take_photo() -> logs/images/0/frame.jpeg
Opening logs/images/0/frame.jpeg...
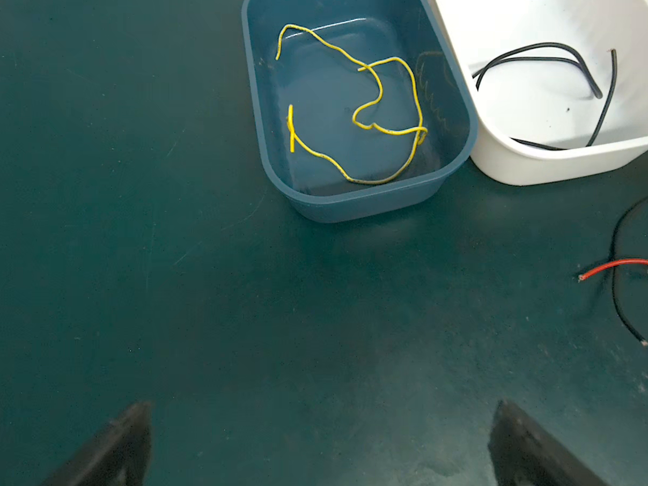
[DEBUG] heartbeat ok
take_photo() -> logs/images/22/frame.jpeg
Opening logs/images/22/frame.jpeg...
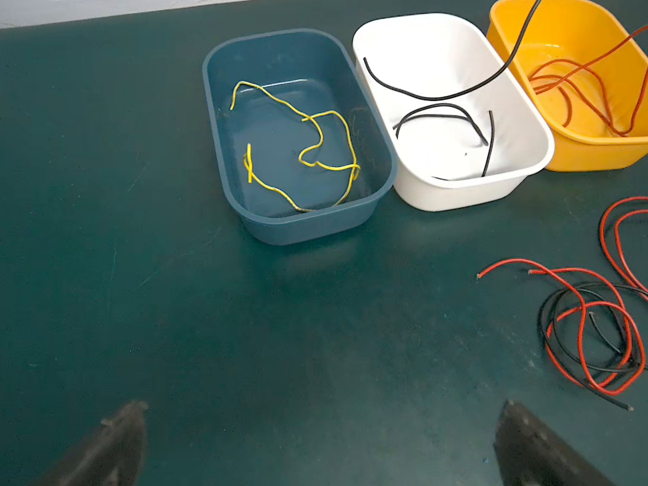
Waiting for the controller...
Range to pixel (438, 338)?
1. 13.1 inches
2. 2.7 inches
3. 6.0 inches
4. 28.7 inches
1. 13.1 inches
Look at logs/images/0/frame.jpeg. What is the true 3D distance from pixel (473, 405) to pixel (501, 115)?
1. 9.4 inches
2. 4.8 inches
1. 9.4 inches
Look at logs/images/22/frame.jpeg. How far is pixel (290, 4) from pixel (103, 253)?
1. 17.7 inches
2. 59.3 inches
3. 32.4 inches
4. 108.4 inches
1. 17.7 inches
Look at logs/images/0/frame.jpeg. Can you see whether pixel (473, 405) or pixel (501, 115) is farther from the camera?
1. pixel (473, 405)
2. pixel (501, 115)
2. pixel (501, 115)
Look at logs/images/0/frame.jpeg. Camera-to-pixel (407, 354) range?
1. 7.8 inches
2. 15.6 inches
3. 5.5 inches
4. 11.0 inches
4. 11.0 inches
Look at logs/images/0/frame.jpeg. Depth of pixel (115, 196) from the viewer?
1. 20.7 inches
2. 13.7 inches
2. 13.7 inches
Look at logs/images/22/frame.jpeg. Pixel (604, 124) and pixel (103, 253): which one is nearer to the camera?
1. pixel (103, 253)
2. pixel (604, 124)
1. pixel (103, 253)
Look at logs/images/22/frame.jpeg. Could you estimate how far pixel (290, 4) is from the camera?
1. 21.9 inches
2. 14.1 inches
1. 21.9 inches
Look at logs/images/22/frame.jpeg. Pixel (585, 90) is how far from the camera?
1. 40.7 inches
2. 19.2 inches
2. 19.2 inches
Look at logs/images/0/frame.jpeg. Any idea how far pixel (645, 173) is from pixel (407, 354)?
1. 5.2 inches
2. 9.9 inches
2. 9.9 inches
